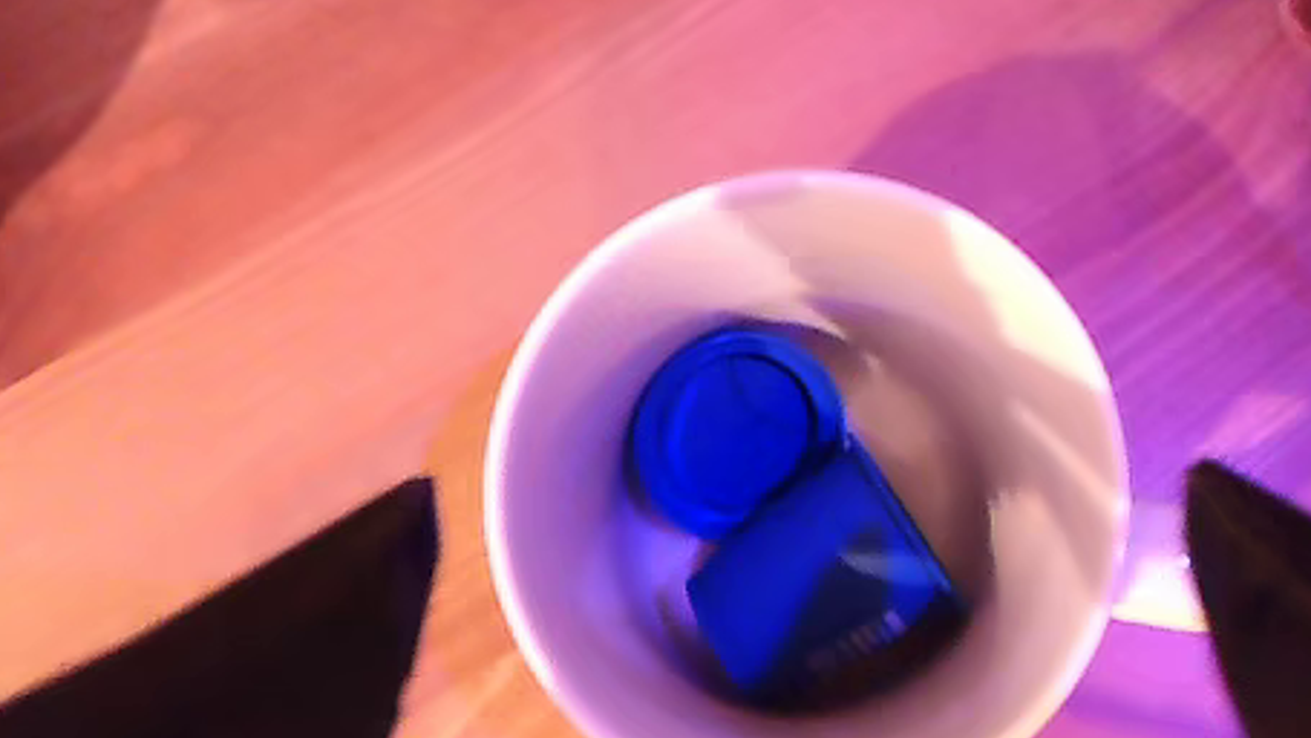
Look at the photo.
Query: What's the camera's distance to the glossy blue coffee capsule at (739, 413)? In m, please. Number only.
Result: 0.218
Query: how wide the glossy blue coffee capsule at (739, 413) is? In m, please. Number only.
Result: 0.036
